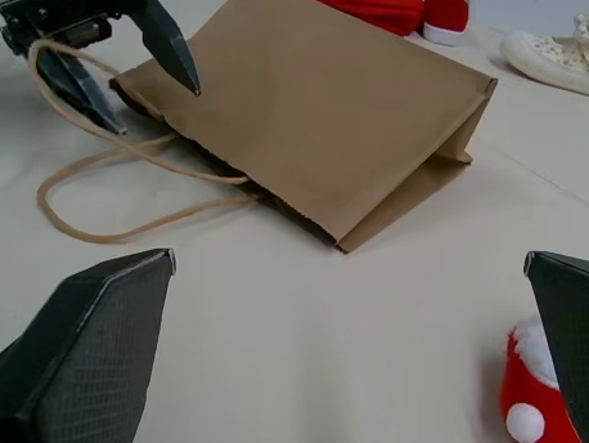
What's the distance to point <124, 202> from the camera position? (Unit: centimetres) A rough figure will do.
The camera is 27 centimetres from point <124, 202>.
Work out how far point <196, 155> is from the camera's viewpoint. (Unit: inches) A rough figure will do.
Looks like 13 inches.
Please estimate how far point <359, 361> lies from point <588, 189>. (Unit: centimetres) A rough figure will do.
Looks like 26 centimetres.
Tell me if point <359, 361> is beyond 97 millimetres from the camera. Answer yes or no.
yes
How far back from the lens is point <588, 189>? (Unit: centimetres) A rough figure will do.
Maybe 37 centimetres.
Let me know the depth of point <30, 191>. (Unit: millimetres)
Estimated at 269 millimetres.
